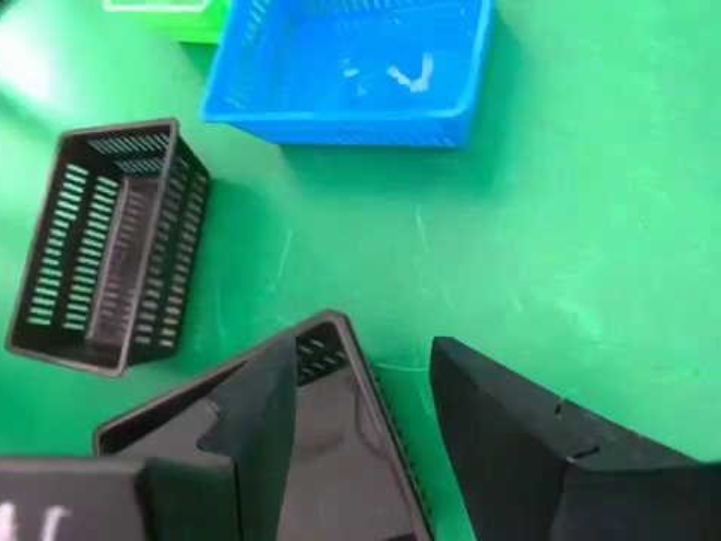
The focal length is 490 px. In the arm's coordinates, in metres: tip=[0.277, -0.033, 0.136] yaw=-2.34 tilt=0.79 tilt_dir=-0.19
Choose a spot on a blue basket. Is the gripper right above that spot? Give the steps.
Blue basket: at (341, 72)
Going straight down, the gripper lands at: (486, 387)
Error right in the image ≈ -0.069 m
Error up in the image ≈ 0.192 m
Image right, in the arm's axes = (cos(yaw), sin(yaw)) = (cos(-2.34), sin(-2.34)) = (-0.696, -0.718)
Image up, in the arm's axes = (-sin(yaw), cos(yaw)) = (0.718, -0.696)
Move = error right × image right + error up × image up = -0.069 × (-0.696, -0.718) + 0.192 × (0.718, -0.696) = (0.186, -0.084) m
New position = tip + move = (0.277, -0.033) + (0.186, -0.084) = (0.463, -0.117) m
Length of the move = √(0.186² + (-0.084)²) = 0.204 m
Lined up (within 0.02 m)? 0.204 ≥ 0.02, so no
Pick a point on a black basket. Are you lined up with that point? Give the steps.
Black basket: at (98, 314)
Going straight down, the gripper lands at: (486, 387)
Error right in the image ≈ -0.264 m
Error up in the image ≈ 0.056 m
Image right, in the arm's axes = (cos(yaw), sin(yaw)) = (cos(-2.34), sin(-2.34)) = (-0.696, -0.718)
Image up, in the arm's axes = (-sin(yaw), cos(yaw)) = (0.718, -0.696)
Move = error right × image right + error up × image up = -0.264 × (-0.696, -0.718) + 0.056 × (0.718, -0.696) = (0.224, 0.151) m
New position = tip + move = (0.277, -0.033) + (0.224, 0.151) = (0.501, 0.118) m
Length of the move = √(0.224² + 0.151²) = 0.270 m
Lined up (within 0.02 m)? 0.270 ≥ 0.02, so no
